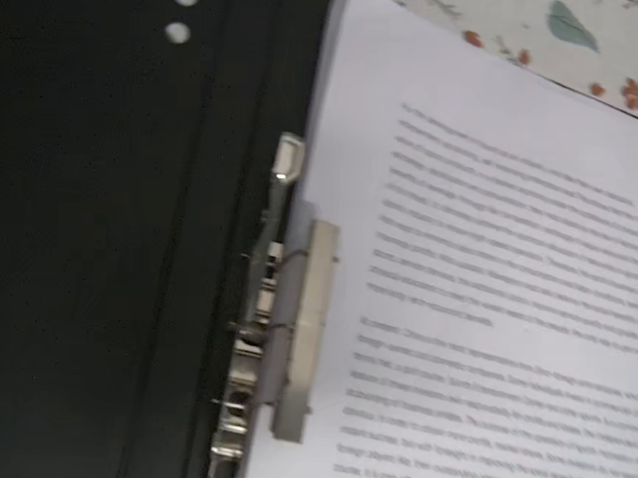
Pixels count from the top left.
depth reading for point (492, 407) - 0.200 meters.
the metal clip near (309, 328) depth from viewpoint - 0.160 meters.
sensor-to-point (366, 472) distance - 0.178 meters.
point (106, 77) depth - 0.180 meters.
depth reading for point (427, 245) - 0.204 meters.
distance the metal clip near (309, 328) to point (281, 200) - 0.045 meters.
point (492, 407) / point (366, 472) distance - 0.060 meters.
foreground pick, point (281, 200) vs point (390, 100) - Point (281, 200).
